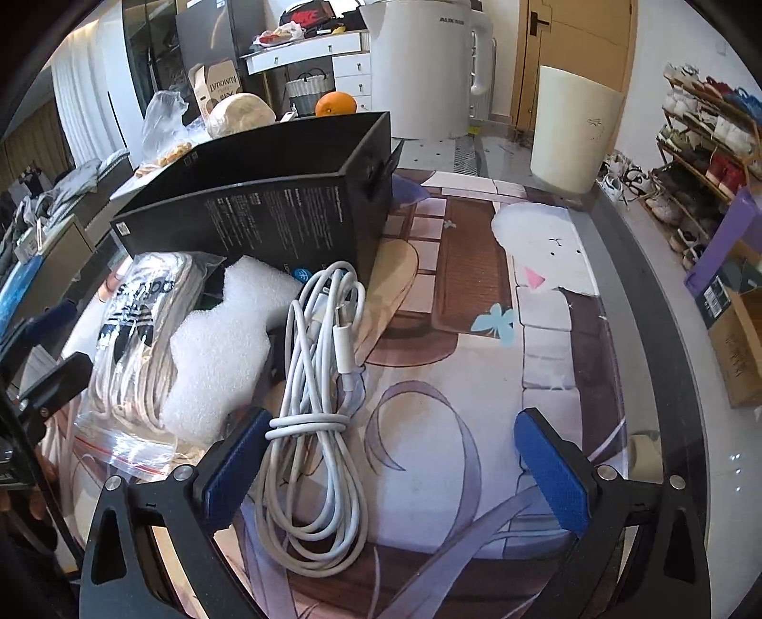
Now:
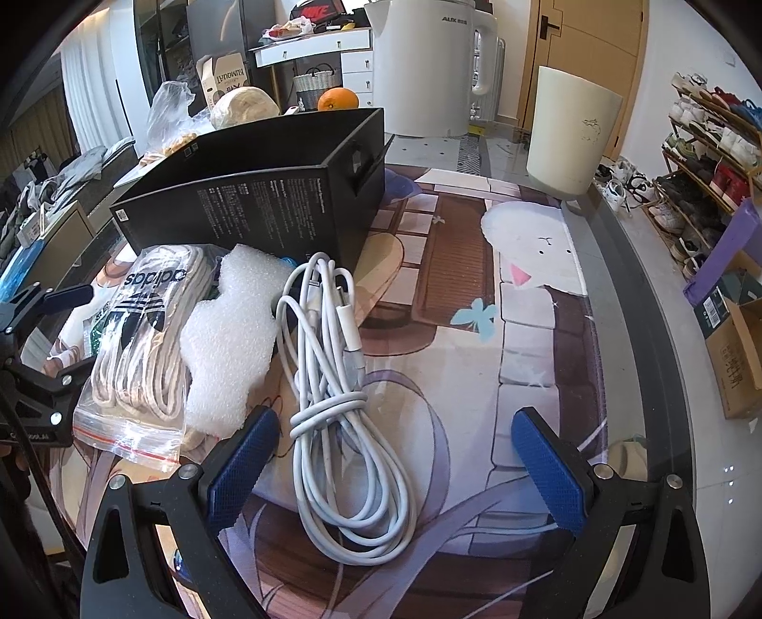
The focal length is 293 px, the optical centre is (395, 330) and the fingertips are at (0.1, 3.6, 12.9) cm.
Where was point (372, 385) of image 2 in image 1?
[397, 397]
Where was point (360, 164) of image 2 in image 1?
[373, 170]
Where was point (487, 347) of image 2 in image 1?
[509, 353]
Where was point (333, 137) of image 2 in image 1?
[343, 143]
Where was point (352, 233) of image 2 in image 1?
[367, 240]
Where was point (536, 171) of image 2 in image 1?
[540, 171]
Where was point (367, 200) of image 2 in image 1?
[378, 206]
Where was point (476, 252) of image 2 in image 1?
[489, 256]
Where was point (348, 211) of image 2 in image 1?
[364, 218]
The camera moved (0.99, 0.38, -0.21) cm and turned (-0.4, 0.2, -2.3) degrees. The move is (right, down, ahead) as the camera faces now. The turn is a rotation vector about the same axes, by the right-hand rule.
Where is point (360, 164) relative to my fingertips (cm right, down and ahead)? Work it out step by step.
In image 1: (373, 170)
Lens distortion: too large to triangulate
Estimated depth ≈ 14.1 cm
Right of the camera ≈ -1.9 cm
Down from the camera ≈ -9.1 cm
From the fingertips = (right, down, depth) - fingertips = (-1.9, -9.1, 14.1) - (0.1, 3.6, 12.9) = (-2.0, -12.7, 1.2) cm
Would closing now pinch that exact spot? no
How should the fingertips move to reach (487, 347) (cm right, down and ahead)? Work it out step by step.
In image 1: (509, 353)
Lens distortion: too large to triangulate
Estimated depth ≈ 13.9 cm
Right of the camera ≈ 4.6 cm
Down from the camera ≈ 0.9 cm
From the fingertips = (right, down, depth) - fingertips = (4.6, 0.9, 13.9) - (0.1, 3.6, 12.9) = (4.5, -2.7, 1.0) cm
Would closing now pinch that exact spot? no
